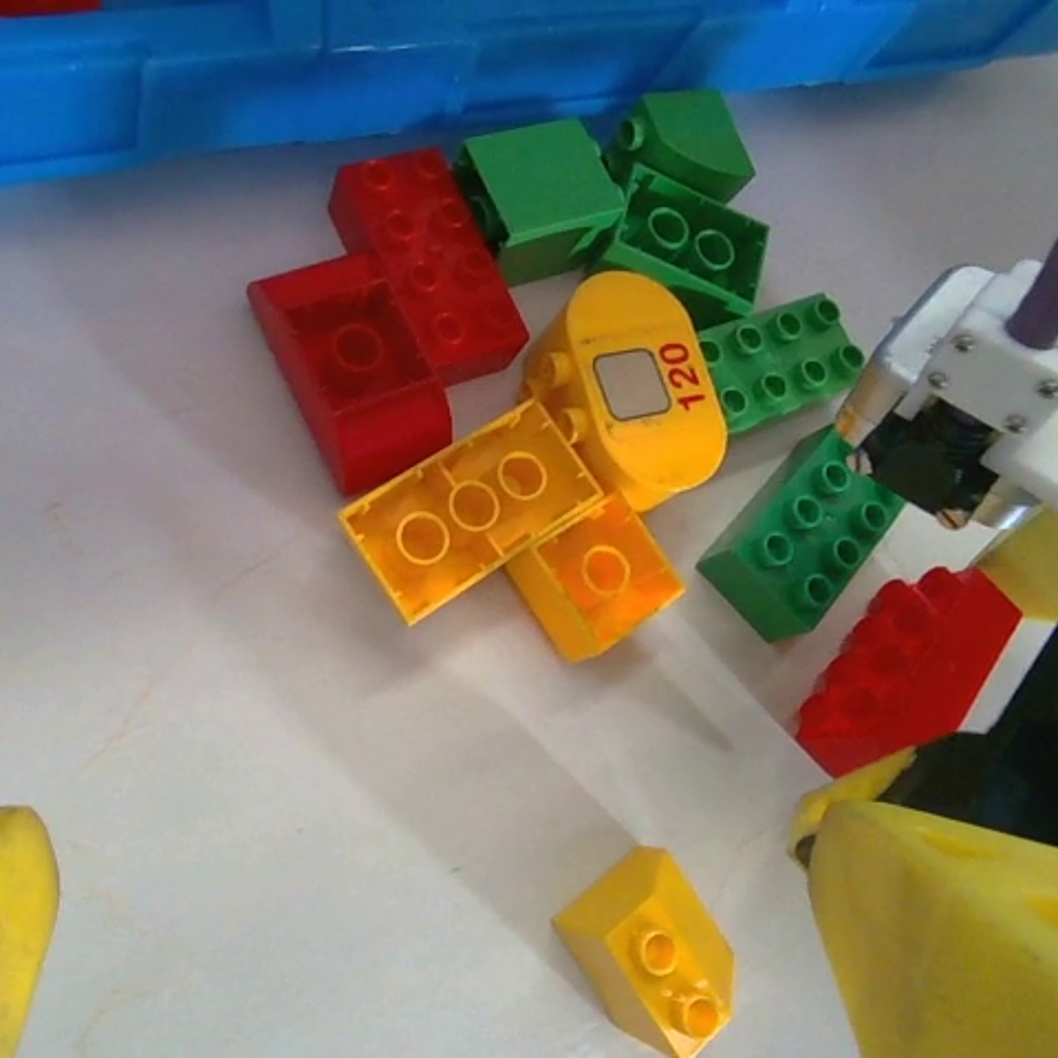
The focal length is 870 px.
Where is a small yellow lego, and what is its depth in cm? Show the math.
Pixel: (620, 373)
Edges: (566, 305), (710, 475)
Size in the image = √((710 − 566)² + (475 − 305)²) = 223 px
Actual size ≈ 5.8 cm
Depth = focal length × actual size / size in the image = 870 × 5.8 / 223 = 22.6 cm
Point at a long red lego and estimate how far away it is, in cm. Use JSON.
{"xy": [898, 688], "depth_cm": 23.3}
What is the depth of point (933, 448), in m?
0.164
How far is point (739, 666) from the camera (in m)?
0.247
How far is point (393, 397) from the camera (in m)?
0.216
